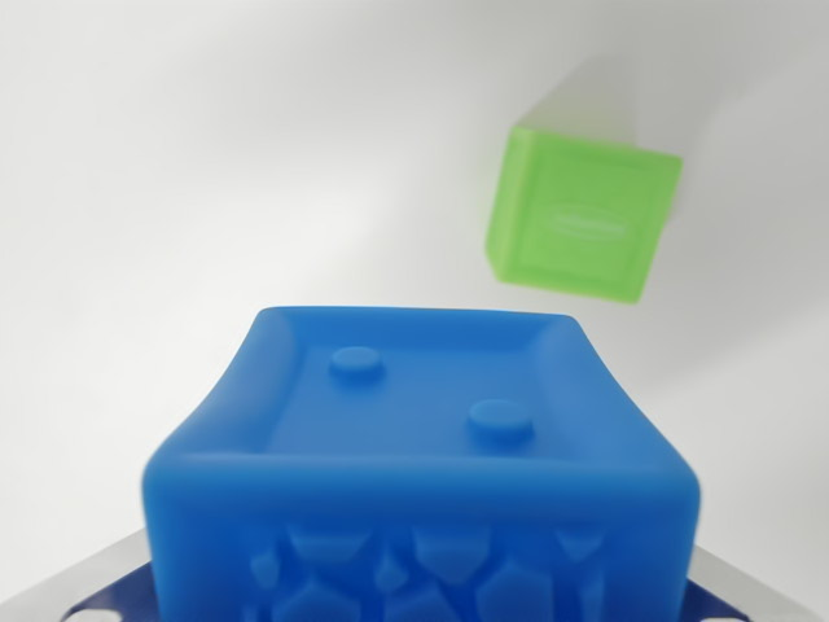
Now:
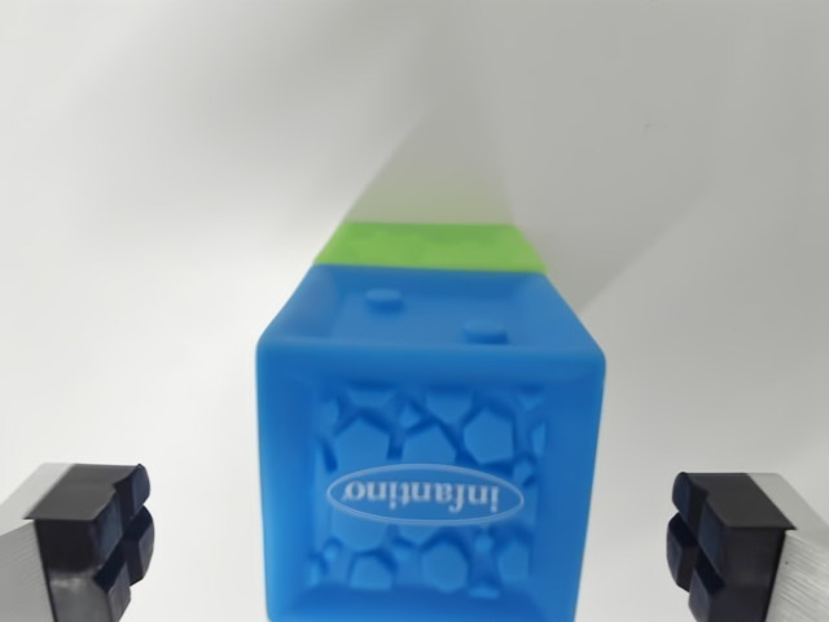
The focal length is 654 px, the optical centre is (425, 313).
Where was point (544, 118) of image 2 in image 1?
[672, 71]
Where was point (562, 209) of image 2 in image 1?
[671, 139]
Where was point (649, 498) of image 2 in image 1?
[688, 368]
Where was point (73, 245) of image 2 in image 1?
[318, 110]
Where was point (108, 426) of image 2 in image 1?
[307, 253]
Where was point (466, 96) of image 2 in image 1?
[622, 46]
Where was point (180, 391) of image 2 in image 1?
[367, 234]
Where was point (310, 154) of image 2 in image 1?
[503, 70]
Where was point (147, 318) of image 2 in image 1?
[357, 173]
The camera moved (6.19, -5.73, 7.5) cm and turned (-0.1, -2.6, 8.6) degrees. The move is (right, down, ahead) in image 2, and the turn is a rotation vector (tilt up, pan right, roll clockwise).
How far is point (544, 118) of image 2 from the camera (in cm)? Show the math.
In image 1: (672, 71)
Lens distortion: small
With the camera's turn undone = (672, 71) rotated by (0.1, 2.6, -8.6) degrees = (666, 28)
Parallax in x = 666 - 544 = 122 px
Pixels from centre = 666 - 425 = 241 px
Depth = (focal length * move right - pixels from centre * move ahead) / parallax = (654 * 6.19 - 241 * 7.5) / 122 = (4048.26 - 1807.5) / 122 = 2240.76 / 122 = 18.4 cm
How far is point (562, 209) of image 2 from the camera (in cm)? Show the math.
In image 1: (671, 139)
Lens distortion: small
With the camera's turn undone = (671, 139) rotated by (0.1, 2.6, -8.6) degrees = (676, 97)
Parallax in x = 676 - 562 = 114 px
Pixels from centre = 676 - 425 = 251 px
Depth = (focal length * move right - pixels from centre * move ahead) / parallax = (654 * 6.19 - 251 * 7.5) / 114 = (4048.26 - 1882.5) / 114 = 2165.76 / 114 = 19.0 cm
